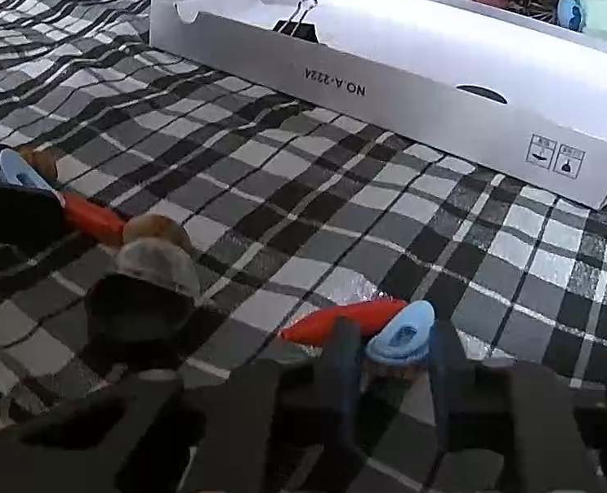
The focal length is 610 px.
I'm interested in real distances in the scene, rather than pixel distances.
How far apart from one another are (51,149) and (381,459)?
0.681 ft

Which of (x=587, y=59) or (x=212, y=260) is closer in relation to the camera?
(x=212, y=260)

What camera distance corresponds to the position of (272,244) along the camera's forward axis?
0.745 feet

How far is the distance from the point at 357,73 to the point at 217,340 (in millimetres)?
177

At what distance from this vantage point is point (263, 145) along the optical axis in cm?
28.4

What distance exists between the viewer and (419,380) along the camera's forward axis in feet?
0.591

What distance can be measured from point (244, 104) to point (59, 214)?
0.154 metres

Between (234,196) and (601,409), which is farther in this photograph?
(234,196)

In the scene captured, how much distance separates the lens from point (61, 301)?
0.191 meters

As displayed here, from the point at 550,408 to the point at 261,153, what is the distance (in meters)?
0.219

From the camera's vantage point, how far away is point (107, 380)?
0.168 m

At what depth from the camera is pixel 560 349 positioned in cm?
19.3

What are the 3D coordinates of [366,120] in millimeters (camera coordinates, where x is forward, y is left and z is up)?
(315, -33, 66)

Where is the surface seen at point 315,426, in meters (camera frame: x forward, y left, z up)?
(0.091, -0.001, -0.028)

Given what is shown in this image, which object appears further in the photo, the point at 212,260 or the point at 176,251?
the point at 212,260

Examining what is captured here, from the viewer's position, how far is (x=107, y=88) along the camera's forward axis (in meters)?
0.320

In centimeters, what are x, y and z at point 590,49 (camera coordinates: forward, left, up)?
(42.5, -22.5, 15.5)

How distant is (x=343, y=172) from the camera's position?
0.893ft

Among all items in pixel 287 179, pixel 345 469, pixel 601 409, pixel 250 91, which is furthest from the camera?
pixel 250 91

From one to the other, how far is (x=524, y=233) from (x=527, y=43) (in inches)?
10.81

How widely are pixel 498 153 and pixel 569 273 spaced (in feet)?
0.258

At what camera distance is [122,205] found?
9.41 inches

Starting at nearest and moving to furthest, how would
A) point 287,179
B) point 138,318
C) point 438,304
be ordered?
point 138,318 < point 438,304 < point 287,179
